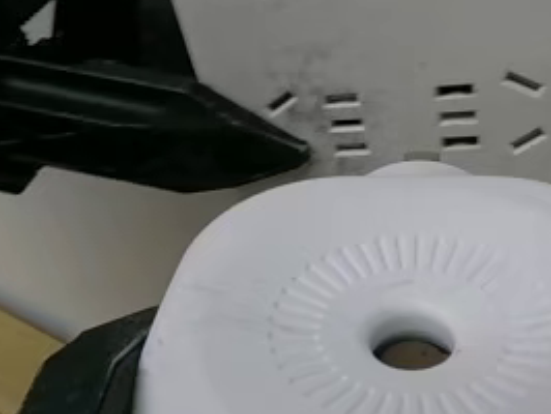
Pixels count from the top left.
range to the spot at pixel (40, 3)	195 mm.
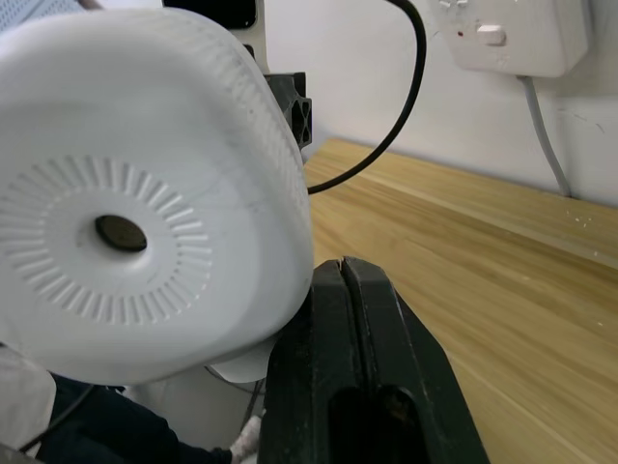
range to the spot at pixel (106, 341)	65 mm.
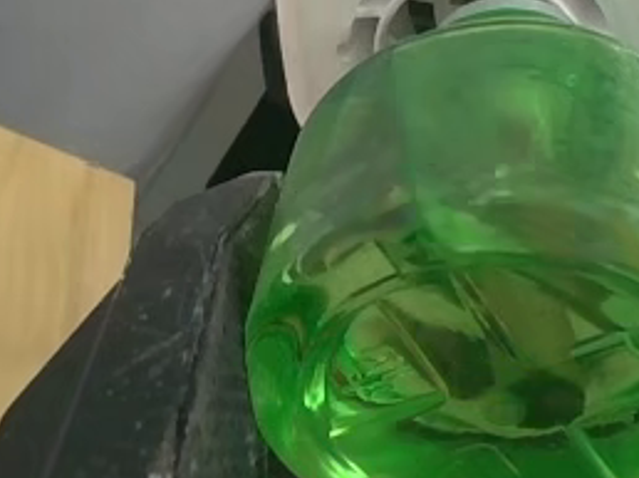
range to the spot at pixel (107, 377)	68 mm.
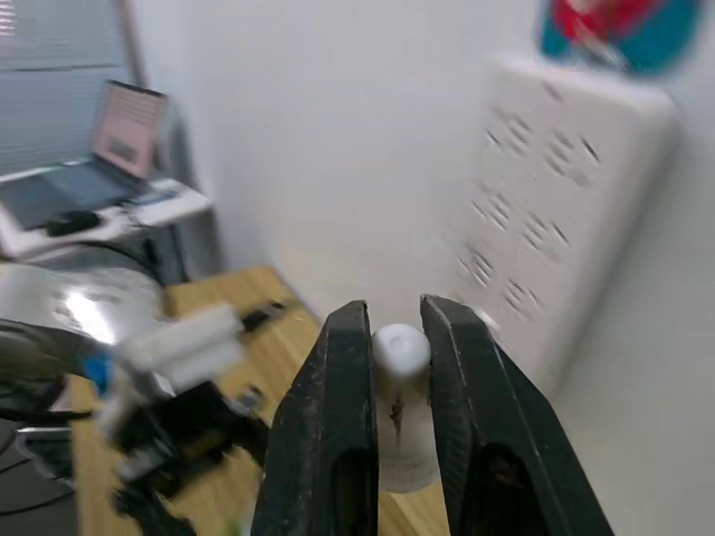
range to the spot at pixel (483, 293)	277 mm.
